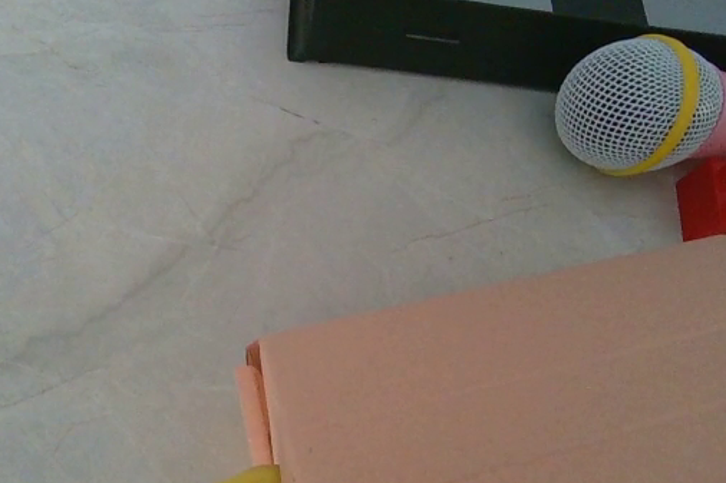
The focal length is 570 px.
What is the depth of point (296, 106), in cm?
23.5
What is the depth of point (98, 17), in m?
0.242
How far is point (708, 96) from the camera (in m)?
0.199
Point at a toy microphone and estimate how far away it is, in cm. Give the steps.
Location: (644, 106)
Edges: (642, 37), (664, 166)
Apparent span = √((664 − 642)² + (166 − 37)²) = 131 px
True span ≈ 4.8 cm
Distance from the camera = focal length × true span / apparent span = 570 × 4.8 / 131 = 20.9 cm
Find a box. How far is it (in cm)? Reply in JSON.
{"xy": [504, 13], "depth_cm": 21.6}
